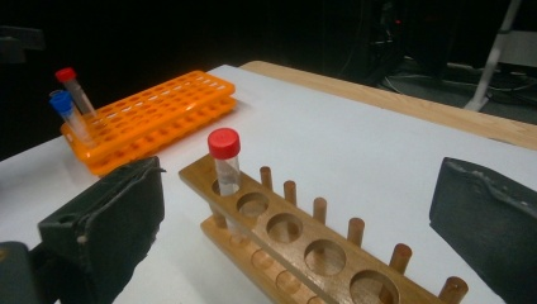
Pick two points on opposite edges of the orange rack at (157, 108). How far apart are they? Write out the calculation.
Physical size ≈ 23.8 cm
Opposite edges: (75, 152), (234, 84)
Size in the image = √((234 - 75)² + (152 - 84)²) = 173 px
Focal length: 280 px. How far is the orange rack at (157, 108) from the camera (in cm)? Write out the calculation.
Depth = focal length · physical size / size in the image = 280 · 23.8 / 173 = 38.5 cm
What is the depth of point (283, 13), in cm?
151.4
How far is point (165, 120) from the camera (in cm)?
38.4
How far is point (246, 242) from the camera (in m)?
0.247
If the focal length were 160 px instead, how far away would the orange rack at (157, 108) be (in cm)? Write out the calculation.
Depth = focal length · physical size / size in the image = 160 · 23.8 / 173 = 22.0 cm
